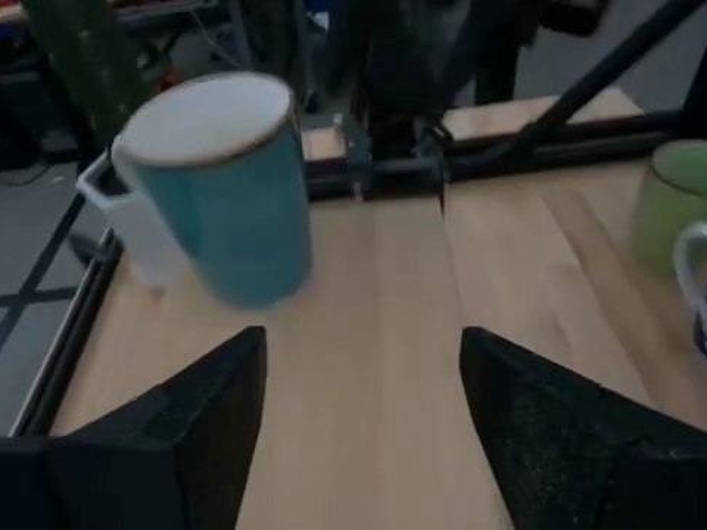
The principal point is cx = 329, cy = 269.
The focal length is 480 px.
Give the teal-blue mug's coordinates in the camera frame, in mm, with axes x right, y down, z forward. -57, -60, 229
